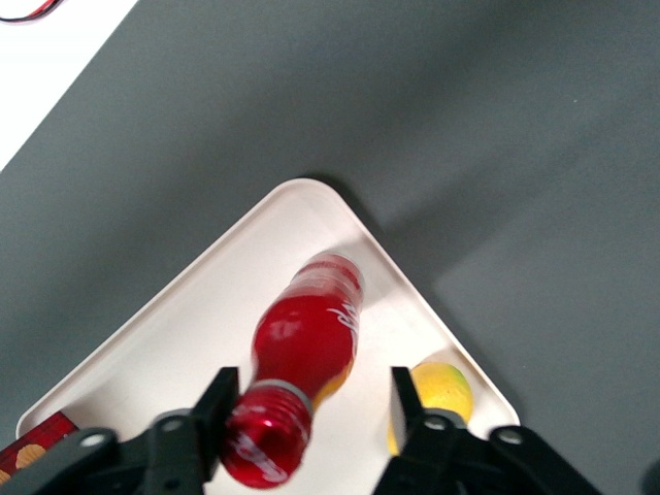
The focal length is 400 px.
closer_to_gripper the bottle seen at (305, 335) vs the tray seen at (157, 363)	The bottle
